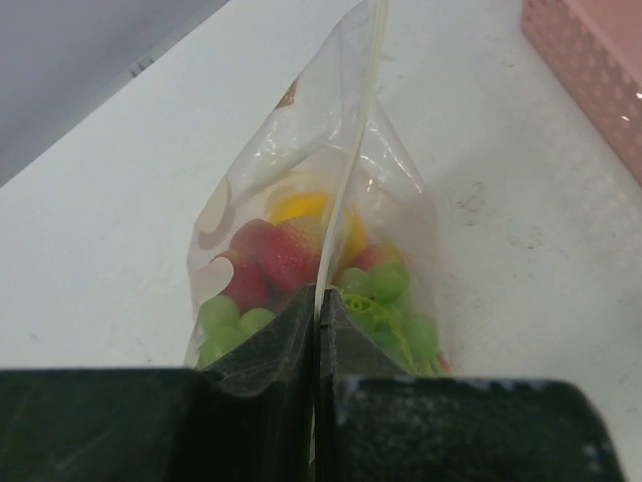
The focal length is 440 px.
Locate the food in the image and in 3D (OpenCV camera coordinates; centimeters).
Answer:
[280,253], at (-1.7, 0.5, 18.6)

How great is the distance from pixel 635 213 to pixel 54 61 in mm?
563

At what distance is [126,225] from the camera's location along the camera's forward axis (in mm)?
432

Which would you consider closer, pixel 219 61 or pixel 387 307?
pixel 387 307

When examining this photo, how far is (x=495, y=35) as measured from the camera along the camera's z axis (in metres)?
0.371

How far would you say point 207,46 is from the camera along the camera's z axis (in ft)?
1.542

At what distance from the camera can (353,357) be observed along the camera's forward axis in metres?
0.085

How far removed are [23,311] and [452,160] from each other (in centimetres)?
43.7

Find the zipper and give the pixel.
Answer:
(355,151)

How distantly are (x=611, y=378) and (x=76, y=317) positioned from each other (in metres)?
0.447

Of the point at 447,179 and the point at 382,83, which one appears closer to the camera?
the point at 447,179

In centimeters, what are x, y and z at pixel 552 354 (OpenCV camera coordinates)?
(15.8, 7.8, 28.8)

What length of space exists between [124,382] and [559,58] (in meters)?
0.380

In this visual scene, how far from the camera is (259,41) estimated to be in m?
0.450

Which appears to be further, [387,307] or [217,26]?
[217,26]

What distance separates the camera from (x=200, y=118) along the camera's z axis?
17.46 inches

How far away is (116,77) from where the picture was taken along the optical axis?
511 millimetres

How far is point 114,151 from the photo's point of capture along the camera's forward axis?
467 mm

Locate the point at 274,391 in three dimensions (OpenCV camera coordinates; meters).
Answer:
(-0.007, 0.022, 0.063)
